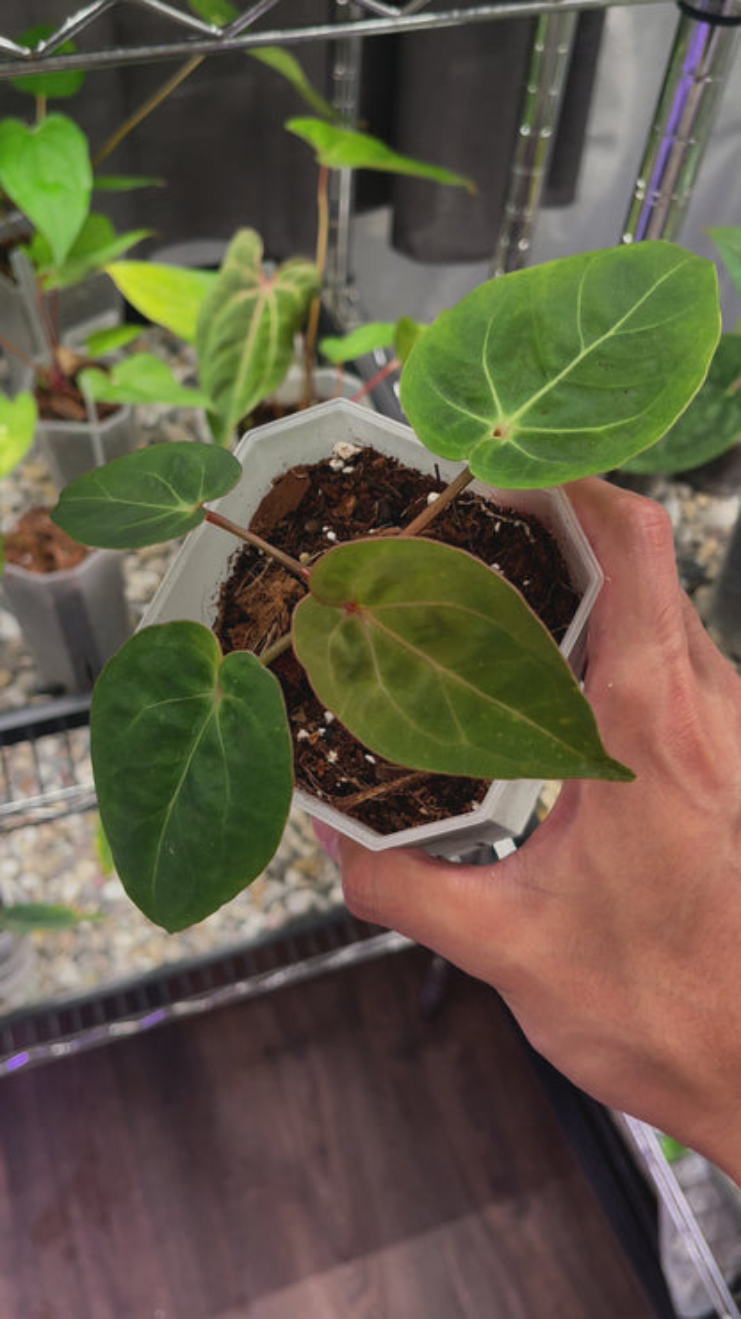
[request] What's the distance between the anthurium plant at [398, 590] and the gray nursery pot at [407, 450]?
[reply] 8.4 centimeters
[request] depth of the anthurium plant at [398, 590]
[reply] 26.2 centimeters
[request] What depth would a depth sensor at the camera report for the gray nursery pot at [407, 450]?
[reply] 33.7 centimeters
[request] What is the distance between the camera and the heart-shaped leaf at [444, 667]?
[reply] 25.7 centimeters
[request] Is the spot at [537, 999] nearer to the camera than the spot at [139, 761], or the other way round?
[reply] The spot at [139, 761]
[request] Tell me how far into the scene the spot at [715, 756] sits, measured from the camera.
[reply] 31.8 centimeters
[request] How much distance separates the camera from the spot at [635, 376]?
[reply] 27.8 centimeters
